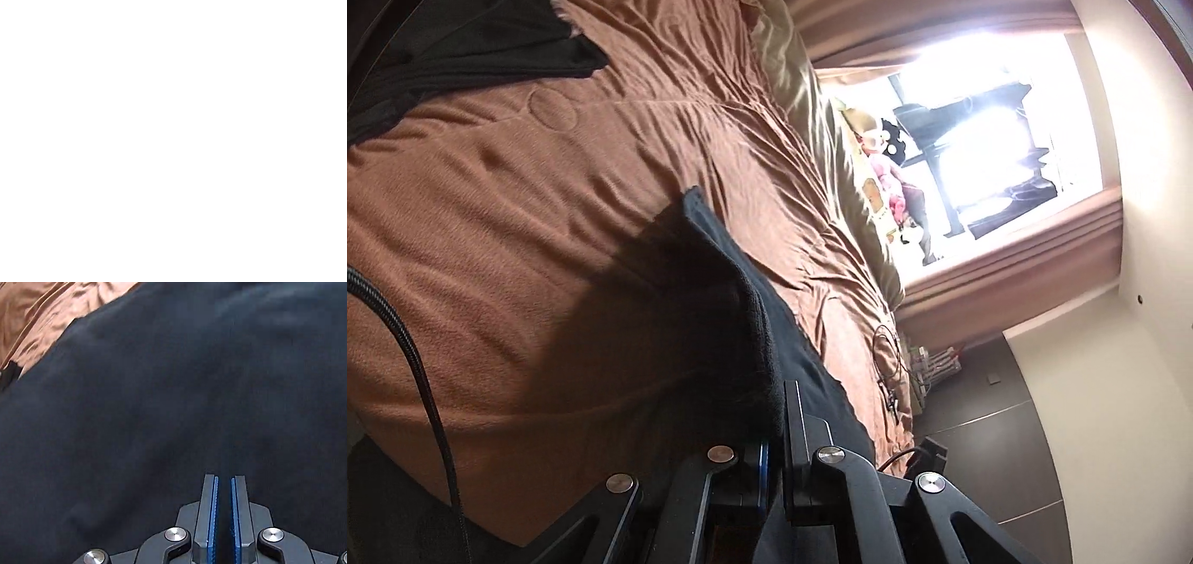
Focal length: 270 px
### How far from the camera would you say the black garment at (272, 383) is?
5 in

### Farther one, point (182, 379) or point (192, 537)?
Point (182, 379)

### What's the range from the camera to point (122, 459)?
6 in

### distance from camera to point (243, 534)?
3 in

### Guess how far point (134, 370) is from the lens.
7 in

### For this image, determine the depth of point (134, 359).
7 in

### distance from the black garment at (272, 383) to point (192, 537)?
4 in

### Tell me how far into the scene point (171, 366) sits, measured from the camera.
7 in

